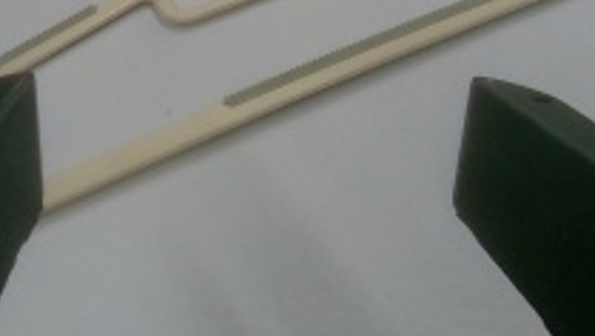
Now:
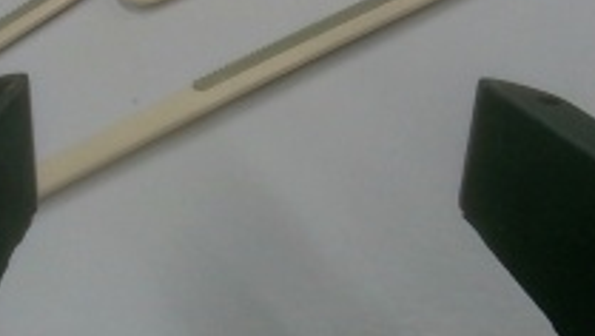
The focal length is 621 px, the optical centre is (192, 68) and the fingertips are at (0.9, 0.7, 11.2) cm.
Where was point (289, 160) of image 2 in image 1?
[310, 177]
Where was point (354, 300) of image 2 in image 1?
[364, 310]
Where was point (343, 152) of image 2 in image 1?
[362, 171]
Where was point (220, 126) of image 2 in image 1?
[246, 142]
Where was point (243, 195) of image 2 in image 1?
[263, 207]
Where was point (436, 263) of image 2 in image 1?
[445, 279]
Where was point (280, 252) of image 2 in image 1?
[295, 262]
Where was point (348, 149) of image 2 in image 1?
[367, 168]
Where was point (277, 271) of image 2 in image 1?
[291, 280]
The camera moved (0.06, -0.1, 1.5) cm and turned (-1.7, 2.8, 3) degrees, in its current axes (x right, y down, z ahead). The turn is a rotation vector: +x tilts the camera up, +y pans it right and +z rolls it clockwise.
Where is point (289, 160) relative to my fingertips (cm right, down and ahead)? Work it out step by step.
Match in image 1: (310, 177)
Lens distortion: small
With the camera's turn undone = (310, 177) rotated by (1.7, -2.8, -3) degrees = (283, 152)
Shift in y = 152 - 160 = -8 px, too small to triangulate
Depth by eye ≈ 19.7 cm
Right of the camera = (x - centre x) × depth / focal length = (289 - 192) × 19.7 / 621 = 3.1 cm
Down from the camera = (y - centre y) × depth / focal length = (160 - 68) × 19.7 / 621 = 2.9 cm
From the fingertips = (right, down, depth) - fingertips = (3.1, 2.9, 19.7) - (0.9, 0.7, 11.2) = (2.2, 2.2, 8.5) cm
Between the fingers? no
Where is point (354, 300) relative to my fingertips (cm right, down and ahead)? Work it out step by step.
Match in image 1: (364, 310)
Lens distortion: small
With the camera's turn undone = (364, 310) rotated by (1.7, -2.8, -3) degrees = (342, 278)
Shift in y = 278 - 300 = -22 px
Pixels from centre = 278 - 68 = 210 px
Depth = (focal length × move down - pixels from centre × move ahead) / shift = (621 × (-0.1) - 210 × 1.5) / (-22) = (-62.1 - 315) / (-22) = -377.1 / (-22) = 17.1 cm
Right of the camera = (x - centre x) × depth / focal length = (354 - 192) × 17.1 / 621 = 4.5 cm
Down from the camera = (y - centre y) × depth / focal length = (300 - 68) × 17.1 / 621 = 6.4 cm
From the fingertips = (right, down, depth) - fingertips = (4.5, 6.4, 17.1) - (0.9, 0.7, 11.2) = (3.6, 5.7, 5.9) cm
Between the fingers? no
